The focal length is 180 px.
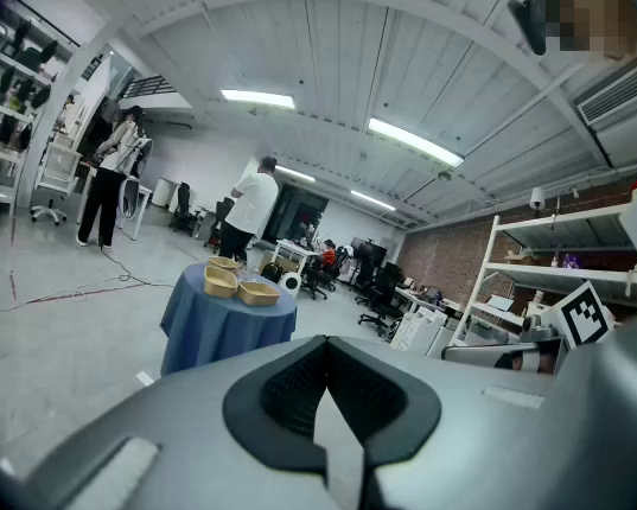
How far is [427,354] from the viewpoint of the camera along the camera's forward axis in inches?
74.15

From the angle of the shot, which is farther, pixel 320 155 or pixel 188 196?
pixel 320 155

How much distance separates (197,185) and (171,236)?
1.661 m

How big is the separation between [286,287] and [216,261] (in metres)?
1.821

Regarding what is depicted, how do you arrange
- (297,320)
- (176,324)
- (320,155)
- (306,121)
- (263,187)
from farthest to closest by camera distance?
(320,155) → (306,121) → (297,320) → (263,187) → (176,324)

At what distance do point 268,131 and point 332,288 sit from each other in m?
4.028

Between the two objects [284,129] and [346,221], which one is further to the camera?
[346,221]

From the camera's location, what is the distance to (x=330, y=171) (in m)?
4.431

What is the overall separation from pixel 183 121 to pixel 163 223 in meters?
2.922

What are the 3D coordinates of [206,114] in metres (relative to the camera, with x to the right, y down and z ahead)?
(-2.488, -3.099, 2.999)

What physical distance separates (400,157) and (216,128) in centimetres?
453.7

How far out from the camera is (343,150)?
10.492 feet

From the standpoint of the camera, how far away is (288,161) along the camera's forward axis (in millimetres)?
4522

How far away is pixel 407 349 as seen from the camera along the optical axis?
6.241ft

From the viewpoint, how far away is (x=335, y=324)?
2.413 metres

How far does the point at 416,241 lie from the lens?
15.606 ft

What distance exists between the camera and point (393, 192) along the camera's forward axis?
412.3 centimetres

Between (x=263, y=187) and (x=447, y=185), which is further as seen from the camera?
(x=447, y=185)

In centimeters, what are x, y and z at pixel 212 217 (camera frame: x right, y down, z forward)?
(-235.6, -82.8, 365.1)

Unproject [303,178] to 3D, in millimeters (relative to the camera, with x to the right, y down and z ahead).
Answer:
(-432, -2117, 4725)

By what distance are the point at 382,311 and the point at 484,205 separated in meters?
2.624

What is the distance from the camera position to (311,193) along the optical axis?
4.969 meters

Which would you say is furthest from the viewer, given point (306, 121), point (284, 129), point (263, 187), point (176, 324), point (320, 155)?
point (320, 155)
